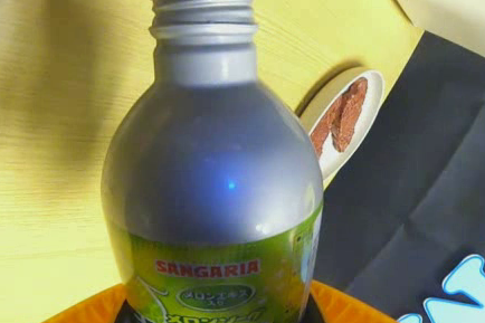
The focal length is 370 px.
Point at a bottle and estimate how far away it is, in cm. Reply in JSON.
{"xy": [214, 184], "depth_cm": 8.1}
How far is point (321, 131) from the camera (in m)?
0.478
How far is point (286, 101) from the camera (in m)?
0.424
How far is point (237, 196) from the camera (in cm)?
8.1
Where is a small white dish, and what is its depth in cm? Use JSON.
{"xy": [332, 157], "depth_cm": 54.3}
